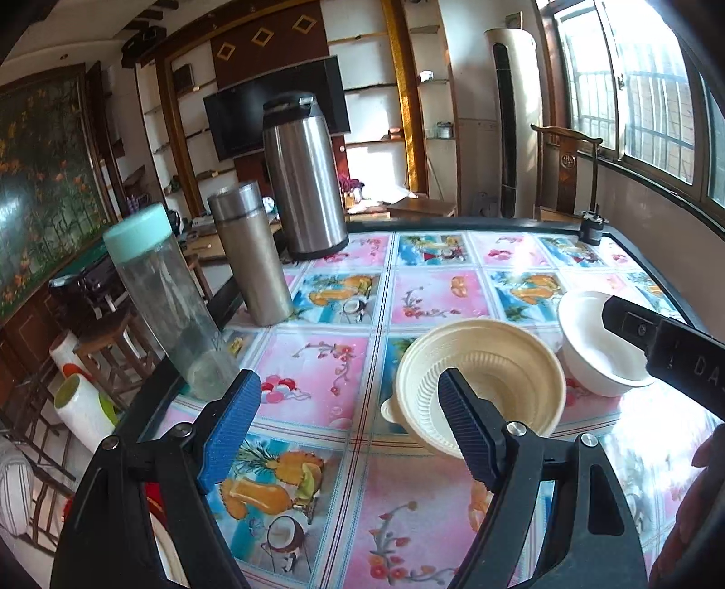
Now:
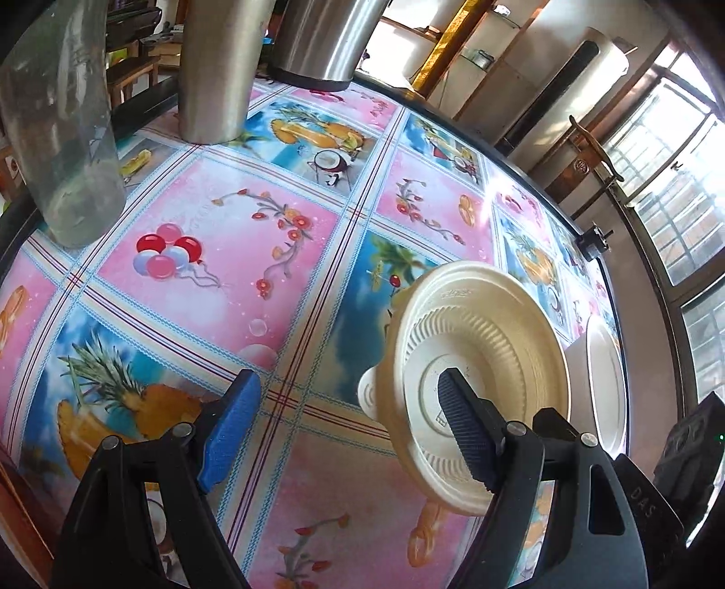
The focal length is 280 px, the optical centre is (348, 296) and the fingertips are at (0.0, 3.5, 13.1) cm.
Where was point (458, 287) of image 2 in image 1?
[443, 342]
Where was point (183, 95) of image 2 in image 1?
[246, 297]
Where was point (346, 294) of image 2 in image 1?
[383, 377]
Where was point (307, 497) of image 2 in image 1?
[384, 493]
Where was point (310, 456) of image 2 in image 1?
[380, 468]
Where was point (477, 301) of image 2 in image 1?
[465, 345]
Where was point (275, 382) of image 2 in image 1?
[352, 433]
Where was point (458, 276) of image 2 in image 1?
[438, 335]
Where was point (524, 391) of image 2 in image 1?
[534, 389]
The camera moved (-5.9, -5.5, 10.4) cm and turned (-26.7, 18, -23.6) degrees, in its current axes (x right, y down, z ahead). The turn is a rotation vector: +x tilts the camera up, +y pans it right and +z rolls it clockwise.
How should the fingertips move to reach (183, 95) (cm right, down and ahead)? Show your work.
In image 1: (246, 297)
Lens distortion: too large to triangulate
Estimated depth ≈ 14.9 cm
Right of the camera ≈ -13.1 cm
Down from the camera ≈ -16.0 cm
Offset = (right, down, depth) - fingertips = (-13.1, -16.0, 14.9) - (0.0, 3.5, 13.1) = (-13.1, -19.5, 1.8) cm
Between the fingers? no
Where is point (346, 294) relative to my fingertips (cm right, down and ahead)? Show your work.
In image 1: (383, 377)
Lens distortion: small
Corrected for the turn = (383, 377) rotated by (26.7, -18, 23.6) degrees = (287, 235)
Disparity in x = 287 - 346 = -59 px
Pixels from centre = 287 - 348 = -61 px
Depth = (focal length * move right - pixels from centre * move ahead) / disparity = (280 * (-5.9) - (-61) * 10.4) / (-59) = (-1652 - (-634.4)) / (-59) = -1017.6 / (-59) = 17.2 cm
Right of the camera = (x - centre x) * depth / focal length = (346 - 348) * 17.2 / 280 = -0.1 cm
Down from the camera = (y - centre y) * depth / focal length = (294 - 296) * 17.2 / 280 = -0.1 cm
Offset = (right, down, depth) - fingertips = (-0.1, -0.1, 17.2) - (0.0, 3.5, 13.1) = (-0.1, -3.6, 4.1) cm
Between the fingers? no
